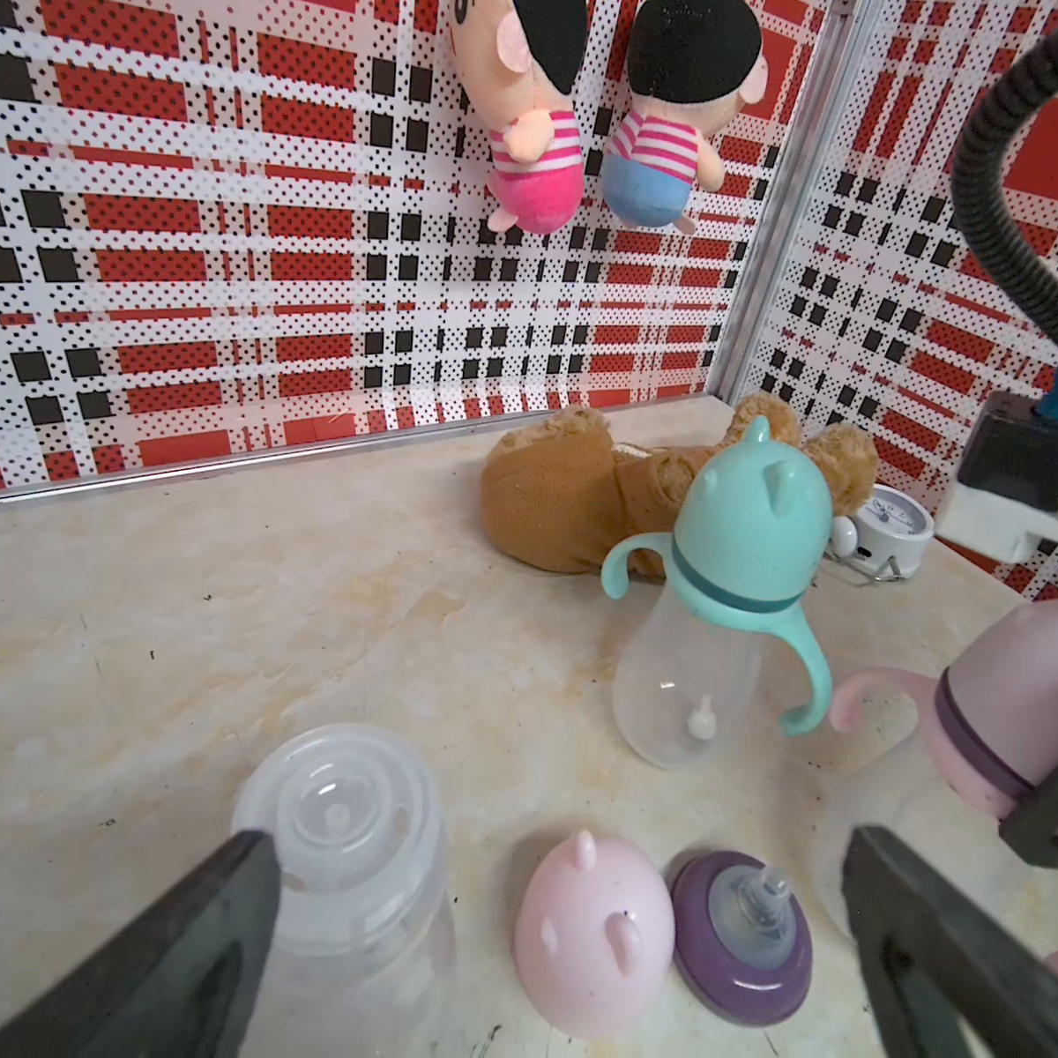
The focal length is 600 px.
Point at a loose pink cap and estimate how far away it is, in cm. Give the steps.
Pixel: (593, 936)
Edge pixels: (520, 903), (668, 969)
Apparent size = sqrt((668 - 520)^2 + (969 - 903)^2) = 162 px
True size ≈ 6.2 cm
Depth = focal length * true size / apparent size = 600 * 6.2 / 162 = 23.0 cm
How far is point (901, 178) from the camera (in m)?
0.659
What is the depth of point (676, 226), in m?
0.704
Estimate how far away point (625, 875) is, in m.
0.240
